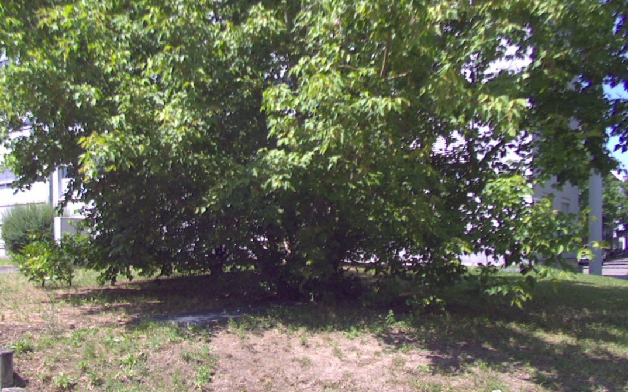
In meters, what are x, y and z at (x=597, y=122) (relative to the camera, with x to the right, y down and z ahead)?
(3.00, -0.74, 7.01)

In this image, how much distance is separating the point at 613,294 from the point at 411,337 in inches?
179

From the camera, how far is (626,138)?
6607mm

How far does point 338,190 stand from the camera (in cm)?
620

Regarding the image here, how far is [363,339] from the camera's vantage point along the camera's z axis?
5036 millimetres

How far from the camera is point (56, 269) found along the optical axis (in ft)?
24.4

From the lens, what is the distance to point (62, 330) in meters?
4.58

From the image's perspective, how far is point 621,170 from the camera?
7.84 m

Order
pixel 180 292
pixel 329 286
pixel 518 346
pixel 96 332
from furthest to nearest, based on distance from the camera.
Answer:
pixel 180 292 > pixel 329 286 > pixel 518 346 > pixel 96 332

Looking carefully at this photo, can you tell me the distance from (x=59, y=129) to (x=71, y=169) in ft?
2.55

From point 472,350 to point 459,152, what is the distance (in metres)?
3.15

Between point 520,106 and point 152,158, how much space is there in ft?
11.1

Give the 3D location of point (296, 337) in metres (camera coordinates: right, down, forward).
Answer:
(-0.15, 1.17, 4.96)

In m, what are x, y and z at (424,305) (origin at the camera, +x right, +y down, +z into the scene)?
(1.13, 1.11, 6.27)

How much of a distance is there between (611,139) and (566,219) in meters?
1.95

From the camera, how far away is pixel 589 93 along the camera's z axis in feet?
23.9

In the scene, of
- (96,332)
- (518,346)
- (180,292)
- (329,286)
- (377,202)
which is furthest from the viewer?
(180,292)

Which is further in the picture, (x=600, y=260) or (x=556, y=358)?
(x=600, y=260)

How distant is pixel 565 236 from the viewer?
567 centimetres

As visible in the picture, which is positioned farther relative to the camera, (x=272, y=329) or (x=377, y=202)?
(x=377, y=202)

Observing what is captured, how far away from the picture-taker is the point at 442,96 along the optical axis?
14.5 ft

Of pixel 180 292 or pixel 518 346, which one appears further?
pixel 180 292

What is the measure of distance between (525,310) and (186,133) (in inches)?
164
